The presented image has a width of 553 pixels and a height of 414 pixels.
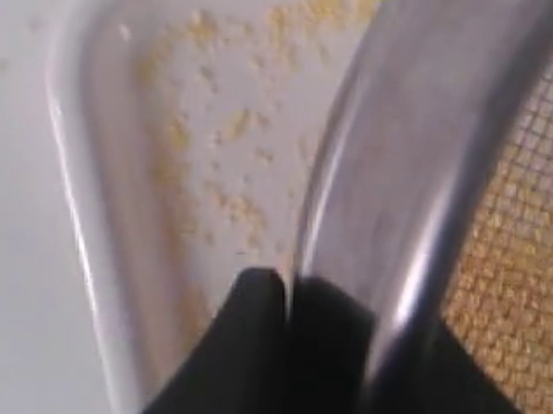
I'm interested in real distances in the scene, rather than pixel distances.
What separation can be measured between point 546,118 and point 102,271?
0.107 meters

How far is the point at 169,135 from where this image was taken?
196mm

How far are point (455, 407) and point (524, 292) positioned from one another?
52 mm

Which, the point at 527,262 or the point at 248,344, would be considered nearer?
the point at 248,344

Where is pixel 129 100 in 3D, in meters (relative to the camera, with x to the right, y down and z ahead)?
(-0.033, -0.024, 0.191)

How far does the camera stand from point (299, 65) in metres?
0.209

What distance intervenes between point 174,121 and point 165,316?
0.143 ft

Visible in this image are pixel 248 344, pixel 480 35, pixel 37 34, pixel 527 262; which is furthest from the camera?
pixel 37 34

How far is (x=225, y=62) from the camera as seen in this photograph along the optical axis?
0.201 metres

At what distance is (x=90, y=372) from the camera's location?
0.644ft

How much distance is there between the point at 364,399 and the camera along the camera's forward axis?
0.088 meters

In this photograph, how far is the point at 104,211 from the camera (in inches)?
7.54

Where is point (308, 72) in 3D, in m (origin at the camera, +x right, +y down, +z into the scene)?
(0.008, -0.033, 0.210)

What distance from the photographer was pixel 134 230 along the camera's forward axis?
19.4 centimetres

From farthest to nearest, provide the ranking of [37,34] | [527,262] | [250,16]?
[250,16]
[37,34]
[527,262]

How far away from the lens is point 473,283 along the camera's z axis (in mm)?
130

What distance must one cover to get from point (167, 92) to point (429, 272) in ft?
0.420

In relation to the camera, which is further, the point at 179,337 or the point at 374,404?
the point at 179,337

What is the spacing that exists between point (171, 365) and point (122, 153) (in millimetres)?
48

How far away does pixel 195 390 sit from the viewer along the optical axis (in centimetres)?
8.8

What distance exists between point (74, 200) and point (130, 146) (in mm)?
17

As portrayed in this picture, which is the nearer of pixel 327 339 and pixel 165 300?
pixel 327 339

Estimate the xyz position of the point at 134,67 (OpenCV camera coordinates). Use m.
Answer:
(-0.032, -0.031, 0.191)
